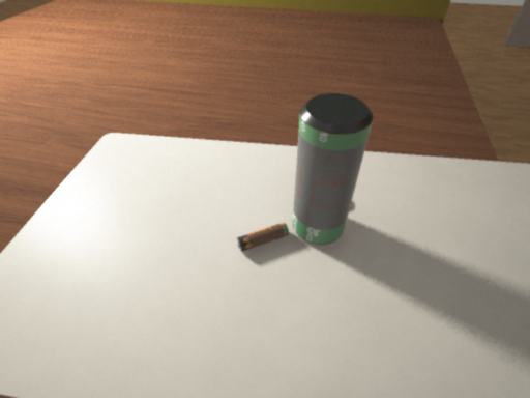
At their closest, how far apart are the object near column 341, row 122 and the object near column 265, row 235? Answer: 0.8 cm
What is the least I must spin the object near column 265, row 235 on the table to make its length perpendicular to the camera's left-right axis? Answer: 68 degrees
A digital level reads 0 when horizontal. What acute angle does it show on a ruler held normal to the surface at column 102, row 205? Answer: 90 degrees
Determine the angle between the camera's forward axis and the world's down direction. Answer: 45 degrees
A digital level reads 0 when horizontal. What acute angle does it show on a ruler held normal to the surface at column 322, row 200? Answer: 0 degrees
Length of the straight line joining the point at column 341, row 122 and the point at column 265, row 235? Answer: 13.2 cm
